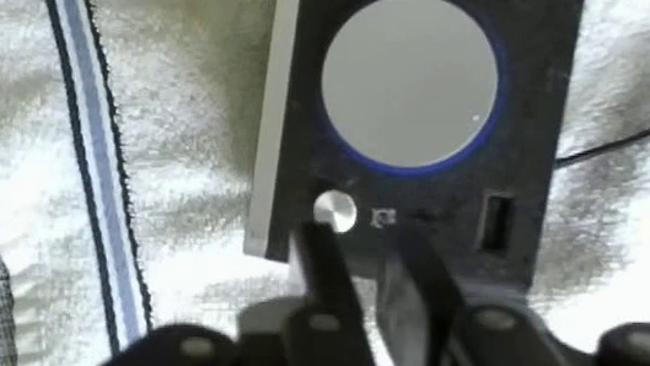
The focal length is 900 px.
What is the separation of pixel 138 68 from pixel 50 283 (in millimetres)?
82

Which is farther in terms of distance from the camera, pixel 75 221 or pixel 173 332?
pixel 75 221

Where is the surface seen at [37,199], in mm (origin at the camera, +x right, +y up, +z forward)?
(-99, -6, 300)

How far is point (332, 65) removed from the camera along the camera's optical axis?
8.27 inches

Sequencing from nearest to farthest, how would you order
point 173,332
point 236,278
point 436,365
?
point 173,332 → point 436,365 → point 236,278

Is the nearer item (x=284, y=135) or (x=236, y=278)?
(x=284, y=135)

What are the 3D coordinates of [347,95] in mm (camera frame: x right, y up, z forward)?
(5, 20, 210)

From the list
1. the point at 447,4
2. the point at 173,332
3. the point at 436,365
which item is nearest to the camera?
the point at 173,332

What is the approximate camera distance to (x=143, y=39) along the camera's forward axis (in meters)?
0.28

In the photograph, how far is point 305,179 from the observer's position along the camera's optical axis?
0.22m

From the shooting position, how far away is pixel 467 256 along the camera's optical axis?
0.707ft

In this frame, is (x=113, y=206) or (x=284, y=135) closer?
(x=284, y=135)

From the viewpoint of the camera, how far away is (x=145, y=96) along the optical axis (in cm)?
28.9

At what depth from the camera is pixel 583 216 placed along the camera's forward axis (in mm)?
274

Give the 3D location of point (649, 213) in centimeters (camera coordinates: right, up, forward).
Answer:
(9.0, -0.8, 27.1)

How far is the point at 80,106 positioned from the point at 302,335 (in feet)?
0.62

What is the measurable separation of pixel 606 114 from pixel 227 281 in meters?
0.12

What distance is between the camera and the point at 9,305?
0.31 metres

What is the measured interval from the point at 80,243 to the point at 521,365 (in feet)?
0.69

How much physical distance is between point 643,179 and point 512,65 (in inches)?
3.24

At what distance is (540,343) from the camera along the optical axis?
0.13 metres

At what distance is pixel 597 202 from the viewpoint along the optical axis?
0.27 m
